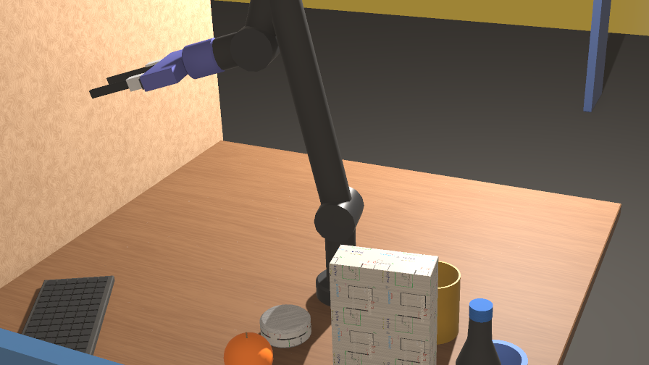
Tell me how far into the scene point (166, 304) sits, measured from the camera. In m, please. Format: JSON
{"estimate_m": 1.58}

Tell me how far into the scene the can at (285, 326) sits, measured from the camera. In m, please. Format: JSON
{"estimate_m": 1.44}

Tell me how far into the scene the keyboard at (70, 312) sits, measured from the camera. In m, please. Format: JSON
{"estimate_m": 1.54}

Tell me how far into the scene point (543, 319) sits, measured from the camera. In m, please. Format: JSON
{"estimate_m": 1.49}

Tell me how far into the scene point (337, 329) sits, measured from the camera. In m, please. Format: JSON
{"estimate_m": 1.33}

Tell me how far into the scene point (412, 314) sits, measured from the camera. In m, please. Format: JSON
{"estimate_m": 1.28}

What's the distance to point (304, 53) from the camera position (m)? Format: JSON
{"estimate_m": 1.39}

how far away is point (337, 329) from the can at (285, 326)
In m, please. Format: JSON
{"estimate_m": 0.14}

